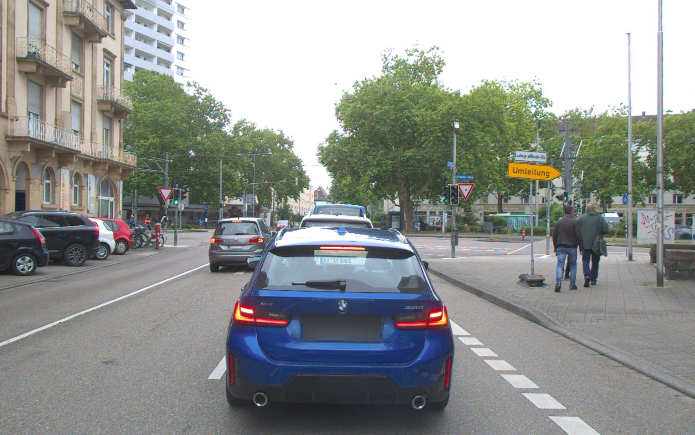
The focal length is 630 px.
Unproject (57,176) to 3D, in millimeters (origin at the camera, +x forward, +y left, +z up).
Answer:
(32888, 15200, 2026)

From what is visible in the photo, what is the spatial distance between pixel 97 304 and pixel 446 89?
6854 centimetres

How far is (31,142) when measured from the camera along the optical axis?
28051 mm

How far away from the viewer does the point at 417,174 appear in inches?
2838

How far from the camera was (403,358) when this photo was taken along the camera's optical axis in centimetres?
431

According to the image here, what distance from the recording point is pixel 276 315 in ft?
14.4

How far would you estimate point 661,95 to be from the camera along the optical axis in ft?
43.9

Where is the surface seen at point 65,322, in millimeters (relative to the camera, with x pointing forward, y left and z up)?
(9654, 4341, -1533)

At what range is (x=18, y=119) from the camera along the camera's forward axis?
28.5m

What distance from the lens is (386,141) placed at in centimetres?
7906

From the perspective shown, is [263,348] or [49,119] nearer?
[263,348]

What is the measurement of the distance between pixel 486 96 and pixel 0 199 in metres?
59.1

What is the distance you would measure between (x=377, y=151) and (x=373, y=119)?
3.51 m

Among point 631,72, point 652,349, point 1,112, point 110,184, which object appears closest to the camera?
point 652,349

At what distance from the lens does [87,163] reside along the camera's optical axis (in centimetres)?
3665

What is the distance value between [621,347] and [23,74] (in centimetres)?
2950

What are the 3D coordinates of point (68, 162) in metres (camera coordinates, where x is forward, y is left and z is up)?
(33.14, 14.76, 2.79)

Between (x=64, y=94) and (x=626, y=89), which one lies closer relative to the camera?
(x=626, y=89)

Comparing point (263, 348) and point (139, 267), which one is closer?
point (263, 348)

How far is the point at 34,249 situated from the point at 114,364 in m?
12.0

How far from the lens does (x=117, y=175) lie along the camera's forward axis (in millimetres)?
42322

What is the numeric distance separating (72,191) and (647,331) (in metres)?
32.8

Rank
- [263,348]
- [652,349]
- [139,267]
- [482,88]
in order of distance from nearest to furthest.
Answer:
[263,348]
[652,349]
[139,267]
[482,88]
